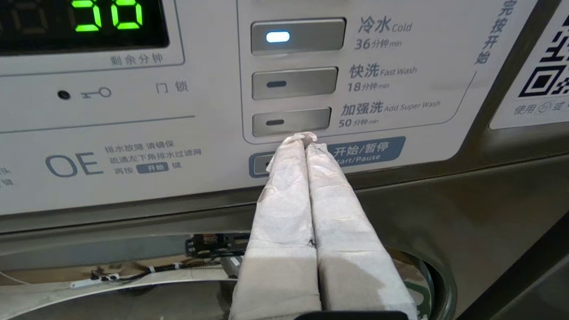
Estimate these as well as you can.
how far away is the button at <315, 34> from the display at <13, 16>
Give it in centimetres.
Measured in 3D, the distance from the display at <13, 16> to the button at <315, 34> is 7.4 centimetres.
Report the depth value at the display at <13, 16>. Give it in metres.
Along the camera's viewing axis, the display at <13, 16> is 0.078 metres out.
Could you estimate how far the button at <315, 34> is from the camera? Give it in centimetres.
In this image, the depth of the button at <315, 34> is roughly 9.0 centimetres.
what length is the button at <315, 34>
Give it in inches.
The object referred to as the button at <315, 34> is roughly 1.0 inches long.
